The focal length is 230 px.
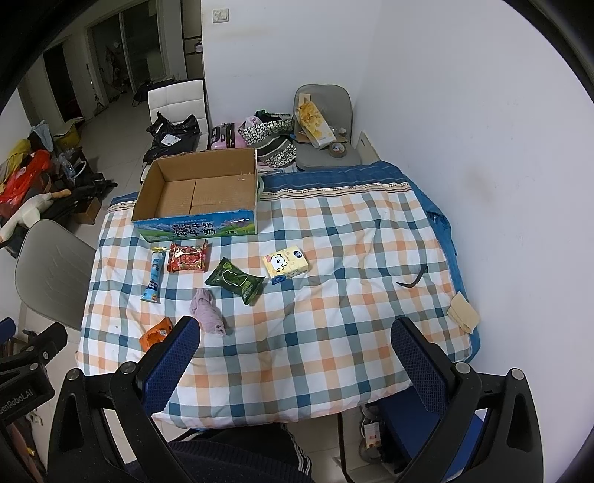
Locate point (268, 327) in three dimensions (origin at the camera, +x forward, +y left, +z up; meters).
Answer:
(0.492, 0.059, -0.170)

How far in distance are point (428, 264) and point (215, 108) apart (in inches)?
59.37

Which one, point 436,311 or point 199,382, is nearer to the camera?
point 199,382

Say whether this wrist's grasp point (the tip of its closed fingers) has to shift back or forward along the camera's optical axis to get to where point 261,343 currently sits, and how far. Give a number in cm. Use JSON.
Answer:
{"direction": "forward", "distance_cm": 34.6}

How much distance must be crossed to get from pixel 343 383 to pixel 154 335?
43.5 centimetres

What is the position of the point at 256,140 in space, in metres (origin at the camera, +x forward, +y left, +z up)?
(1.175, 0.216, 0.630)

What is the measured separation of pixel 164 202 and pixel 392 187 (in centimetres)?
77.2

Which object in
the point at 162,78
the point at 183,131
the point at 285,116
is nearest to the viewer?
the point at 183,131

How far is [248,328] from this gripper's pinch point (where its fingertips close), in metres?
0.398

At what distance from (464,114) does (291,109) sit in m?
1.141

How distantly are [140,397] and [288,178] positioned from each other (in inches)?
29.47

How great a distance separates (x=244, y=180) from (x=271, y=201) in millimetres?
128

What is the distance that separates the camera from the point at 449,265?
2.016 ft

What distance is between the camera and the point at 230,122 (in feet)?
4.444

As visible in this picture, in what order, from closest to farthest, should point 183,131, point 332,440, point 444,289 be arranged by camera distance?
point 444,289
point 332,440
point 183,131

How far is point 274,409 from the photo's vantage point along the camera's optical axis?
40.3 centimetres

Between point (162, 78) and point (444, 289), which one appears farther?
point (162, 78)

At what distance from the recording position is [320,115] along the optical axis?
4.084 feet

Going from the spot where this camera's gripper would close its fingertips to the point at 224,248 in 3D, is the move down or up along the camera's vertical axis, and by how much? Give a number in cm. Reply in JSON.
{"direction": "up", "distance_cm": 4.7}

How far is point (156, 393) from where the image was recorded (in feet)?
0.213

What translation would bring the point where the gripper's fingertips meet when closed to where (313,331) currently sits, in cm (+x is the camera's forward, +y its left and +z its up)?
(37.7, -4.1, -14.8)

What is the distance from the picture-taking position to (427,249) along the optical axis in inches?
24.93

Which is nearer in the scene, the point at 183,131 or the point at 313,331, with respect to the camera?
the point at 313,331

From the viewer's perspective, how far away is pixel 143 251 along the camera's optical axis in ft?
1.801

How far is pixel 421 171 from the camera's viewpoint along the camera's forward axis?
80.1cm

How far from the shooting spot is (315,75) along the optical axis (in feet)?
3.673

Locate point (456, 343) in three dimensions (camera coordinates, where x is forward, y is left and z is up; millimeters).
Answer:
(513, -477, -270)
